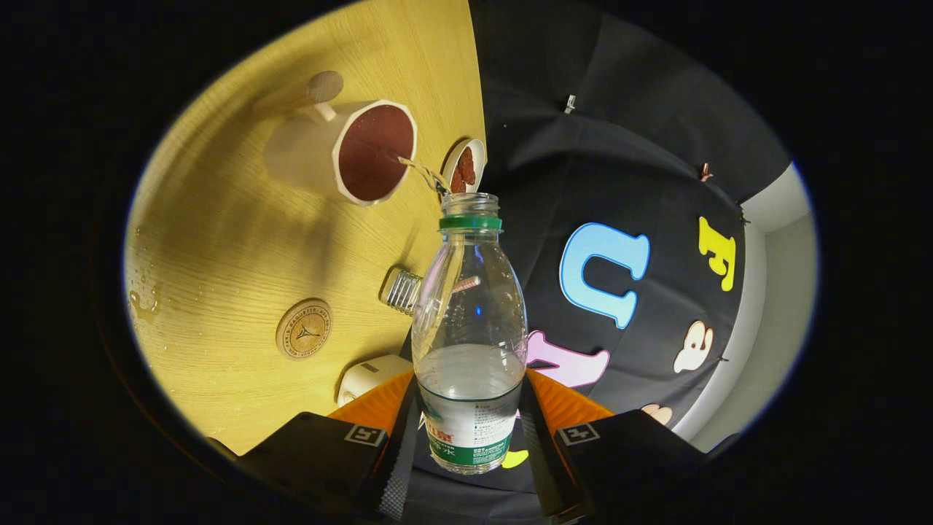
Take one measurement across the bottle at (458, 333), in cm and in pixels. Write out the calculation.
True span ≈ 5.5 cm
Edges: (412, 333), (526, 333)
Span in pixels = 526 - 412 = 114 px
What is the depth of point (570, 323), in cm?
63.8
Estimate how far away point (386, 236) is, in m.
0.384
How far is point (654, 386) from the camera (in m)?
0.568
